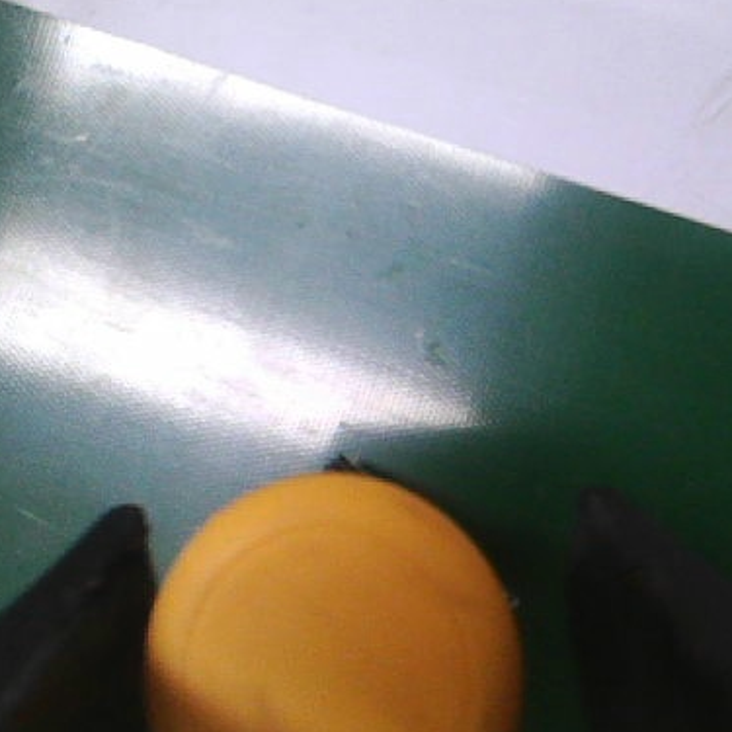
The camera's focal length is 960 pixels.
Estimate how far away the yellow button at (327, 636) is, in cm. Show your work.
Physical size ≈ 3.8 cm
Edge pixels: (149, 636), (518, 636)
Size in pixels = 518 − 149 = 369 px
Depth = focal length × physical size ÷ size in pixels = 960 × 3.8 ÷ 369 = 9.9 cm
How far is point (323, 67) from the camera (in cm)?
25.9
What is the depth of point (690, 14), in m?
0.254
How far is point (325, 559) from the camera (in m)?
0.101
